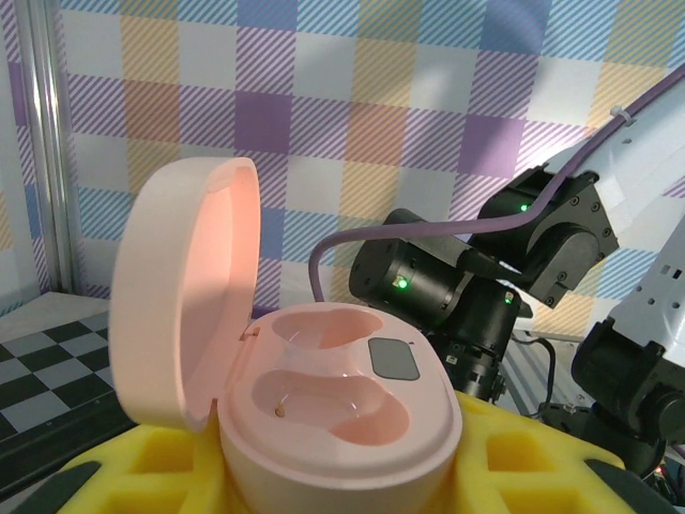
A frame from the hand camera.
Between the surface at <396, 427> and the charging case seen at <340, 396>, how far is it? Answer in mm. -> roughly 10 mm
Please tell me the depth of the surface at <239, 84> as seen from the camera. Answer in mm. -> It's 635 mm away.
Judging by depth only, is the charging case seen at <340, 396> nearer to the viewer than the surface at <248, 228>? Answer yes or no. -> Yes.
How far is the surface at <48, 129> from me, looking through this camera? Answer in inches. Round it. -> Its depth is about 26 in.
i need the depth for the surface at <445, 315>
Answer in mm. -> Somewhere near 283 mm.
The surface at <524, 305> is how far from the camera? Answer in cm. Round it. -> The depth is 31 cm.
